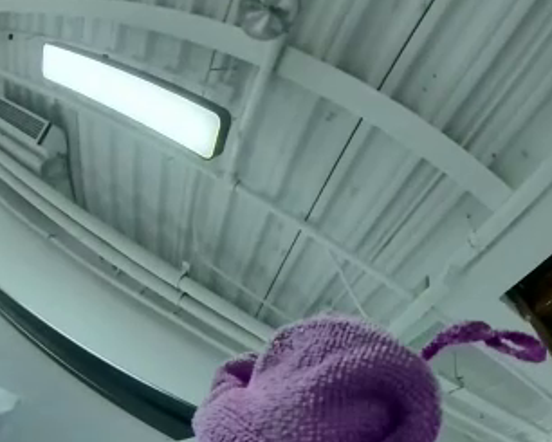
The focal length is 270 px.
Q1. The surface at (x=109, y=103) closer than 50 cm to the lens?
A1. No.

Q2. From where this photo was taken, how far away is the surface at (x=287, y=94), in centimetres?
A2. Roughly 118.8 cm from the viewpoint.

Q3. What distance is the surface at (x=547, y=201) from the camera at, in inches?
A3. I'd estimate 26.4 in.

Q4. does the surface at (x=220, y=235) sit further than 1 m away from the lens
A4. Yes.

